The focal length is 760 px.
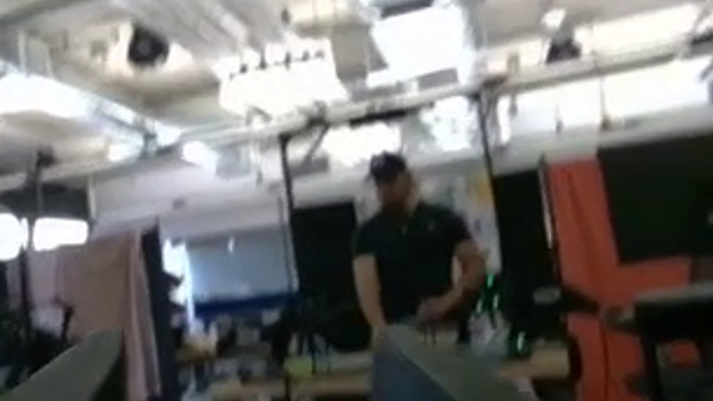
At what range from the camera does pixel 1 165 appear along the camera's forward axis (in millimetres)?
4759

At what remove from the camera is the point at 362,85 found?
182.06 inches

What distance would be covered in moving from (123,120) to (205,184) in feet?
2.15

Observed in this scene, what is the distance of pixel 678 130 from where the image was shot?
297.2 centimetres

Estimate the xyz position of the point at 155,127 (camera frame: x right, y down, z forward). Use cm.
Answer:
(-130.4, -47.6, 483.6)

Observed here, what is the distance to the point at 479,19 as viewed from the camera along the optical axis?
440.6 centimetres

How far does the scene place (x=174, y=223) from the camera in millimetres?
4776

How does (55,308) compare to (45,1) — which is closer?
(45,1)

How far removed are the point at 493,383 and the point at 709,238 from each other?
120.83 inches

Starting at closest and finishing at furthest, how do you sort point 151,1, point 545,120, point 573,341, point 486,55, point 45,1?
point 45,1 < point 573,341 < point 151,1 < point 545,120 < point 486,55

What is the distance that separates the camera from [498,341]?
2887mm

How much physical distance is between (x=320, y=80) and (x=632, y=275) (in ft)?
6.90

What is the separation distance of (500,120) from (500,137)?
0.510 feet

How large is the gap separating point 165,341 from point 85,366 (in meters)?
3.99

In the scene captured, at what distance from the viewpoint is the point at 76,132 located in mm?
4841

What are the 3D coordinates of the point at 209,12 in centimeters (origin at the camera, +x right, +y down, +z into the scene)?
(-68.2, -86.7, 350.0)

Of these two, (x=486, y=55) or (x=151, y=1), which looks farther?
(x=486, y=55)

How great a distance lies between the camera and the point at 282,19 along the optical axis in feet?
13.02

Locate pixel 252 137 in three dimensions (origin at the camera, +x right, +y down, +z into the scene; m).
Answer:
(-0.668, -0.399, 4.798)

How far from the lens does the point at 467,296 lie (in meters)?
2.94

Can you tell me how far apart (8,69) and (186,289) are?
175.1 centimetres

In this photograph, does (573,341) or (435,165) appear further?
(435,165)

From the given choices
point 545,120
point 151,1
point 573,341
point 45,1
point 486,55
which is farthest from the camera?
point 486,55
